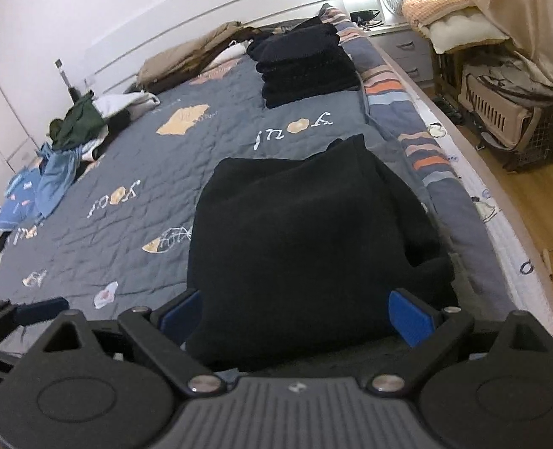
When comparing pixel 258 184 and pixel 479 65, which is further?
pixel 479 65

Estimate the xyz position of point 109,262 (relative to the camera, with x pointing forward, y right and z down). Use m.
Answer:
(0.583, -0.348, 0.079)

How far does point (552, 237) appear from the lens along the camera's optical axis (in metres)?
0.637

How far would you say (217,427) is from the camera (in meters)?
0.045

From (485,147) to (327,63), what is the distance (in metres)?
0.711

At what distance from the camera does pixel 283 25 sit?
1.407 m

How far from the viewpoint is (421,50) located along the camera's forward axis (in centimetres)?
123.8

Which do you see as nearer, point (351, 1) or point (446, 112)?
point (446, 112)

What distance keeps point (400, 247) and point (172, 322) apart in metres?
0.194

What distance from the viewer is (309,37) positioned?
0.686 meters

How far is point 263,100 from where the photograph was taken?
86.1 cm

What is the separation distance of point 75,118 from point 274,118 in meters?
1.082

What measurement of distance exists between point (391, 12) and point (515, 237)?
1.359 meters

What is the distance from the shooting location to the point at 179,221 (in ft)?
1.885

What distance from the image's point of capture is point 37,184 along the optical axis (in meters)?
1.268

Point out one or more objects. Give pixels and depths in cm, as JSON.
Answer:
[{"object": "pet carrier", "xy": [511, 112], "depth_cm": 70.8}]

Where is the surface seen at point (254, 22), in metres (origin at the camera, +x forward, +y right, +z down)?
(1.506, -0.142, -1.141)

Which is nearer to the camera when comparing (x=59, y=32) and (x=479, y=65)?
(x=479, y=65)
